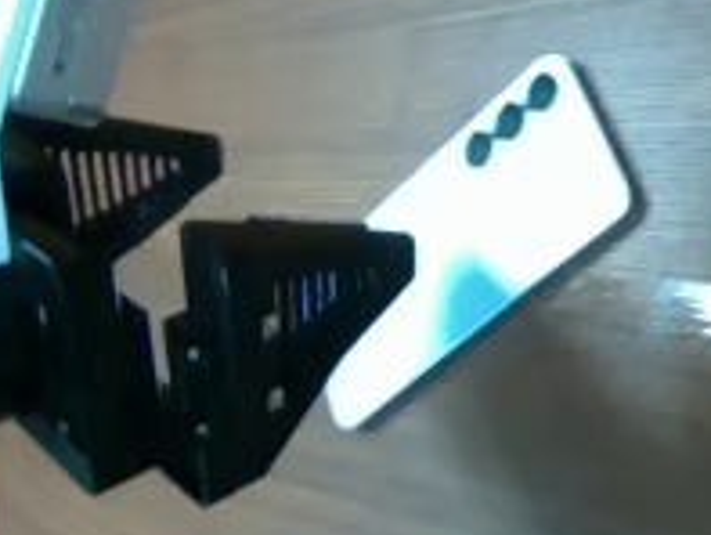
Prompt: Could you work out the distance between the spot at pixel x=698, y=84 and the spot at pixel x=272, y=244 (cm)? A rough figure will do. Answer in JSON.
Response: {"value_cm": 15}

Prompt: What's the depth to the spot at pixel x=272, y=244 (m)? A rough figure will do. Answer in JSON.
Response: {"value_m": 0.28}

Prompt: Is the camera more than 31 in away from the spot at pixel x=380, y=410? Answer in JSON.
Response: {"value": false}

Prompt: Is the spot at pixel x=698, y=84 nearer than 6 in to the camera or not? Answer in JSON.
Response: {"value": false}

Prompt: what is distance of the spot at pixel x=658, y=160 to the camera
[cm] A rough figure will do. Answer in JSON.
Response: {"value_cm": 36}

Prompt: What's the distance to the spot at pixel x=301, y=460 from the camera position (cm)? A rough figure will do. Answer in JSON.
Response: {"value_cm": 46}

